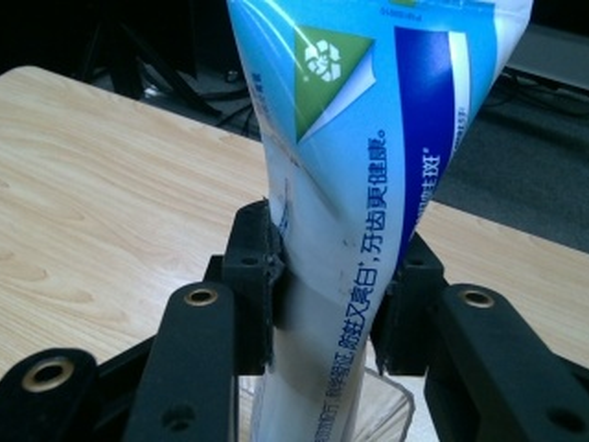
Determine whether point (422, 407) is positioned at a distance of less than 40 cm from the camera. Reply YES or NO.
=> YES
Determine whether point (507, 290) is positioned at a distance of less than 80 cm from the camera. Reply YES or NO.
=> YES
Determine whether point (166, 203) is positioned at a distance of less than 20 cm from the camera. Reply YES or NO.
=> NO
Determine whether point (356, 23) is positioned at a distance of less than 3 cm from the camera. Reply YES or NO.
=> NO
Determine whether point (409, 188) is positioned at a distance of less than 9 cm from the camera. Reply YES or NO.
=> YES
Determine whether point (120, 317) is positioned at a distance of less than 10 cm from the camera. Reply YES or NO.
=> NO
